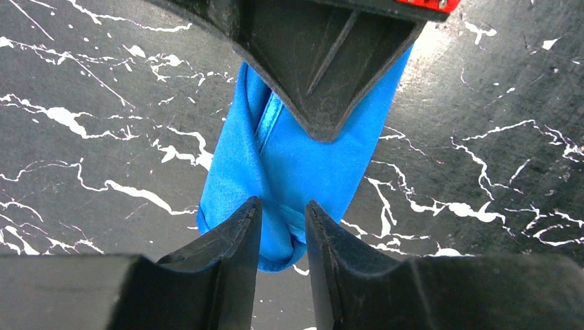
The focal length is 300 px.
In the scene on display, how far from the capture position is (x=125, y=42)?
169 millimetres

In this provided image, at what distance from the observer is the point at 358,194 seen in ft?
0.612

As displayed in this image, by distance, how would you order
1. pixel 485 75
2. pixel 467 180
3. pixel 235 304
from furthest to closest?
pixel 467 180 > pixel 485 75 > pixel 235 304

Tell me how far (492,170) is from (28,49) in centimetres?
28.4

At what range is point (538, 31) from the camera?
146 mm

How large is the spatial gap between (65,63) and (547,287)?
229 millimetres

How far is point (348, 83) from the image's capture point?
128mm

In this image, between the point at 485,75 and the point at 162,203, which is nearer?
the point at 485,75

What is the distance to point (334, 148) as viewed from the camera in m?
0.160

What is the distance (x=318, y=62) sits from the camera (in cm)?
11.7

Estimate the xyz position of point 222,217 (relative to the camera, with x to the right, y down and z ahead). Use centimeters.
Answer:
(-3.5, 2.7, 16.4)

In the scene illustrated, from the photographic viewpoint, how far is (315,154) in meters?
0.162

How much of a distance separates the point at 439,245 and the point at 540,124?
0.090 m

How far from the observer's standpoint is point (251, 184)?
0.157 meters

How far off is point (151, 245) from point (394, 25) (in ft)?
0.679

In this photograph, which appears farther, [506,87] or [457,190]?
[457,190]

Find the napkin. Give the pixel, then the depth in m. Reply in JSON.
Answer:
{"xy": [304, 166], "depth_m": 0.164}

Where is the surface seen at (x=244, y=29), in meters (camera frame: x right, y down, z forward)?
(-0.014, -0.047, 0.101)
